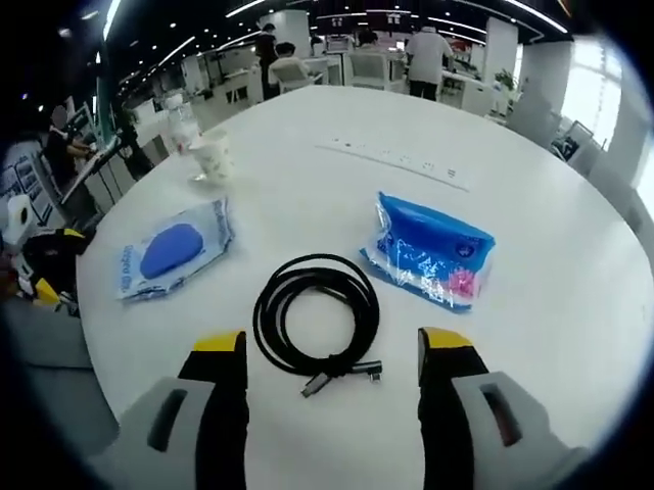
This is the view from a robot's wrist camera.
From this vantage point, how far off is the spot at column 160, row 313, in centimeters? 18.8 cm
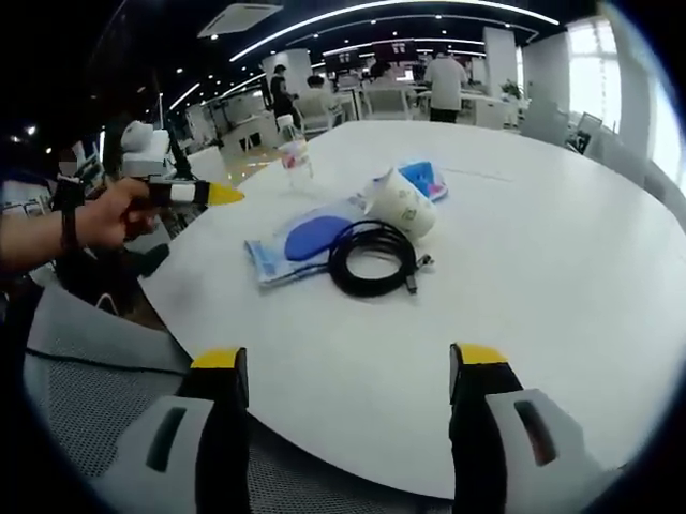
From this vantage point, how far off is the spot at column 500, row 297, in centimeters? 21.4 cm
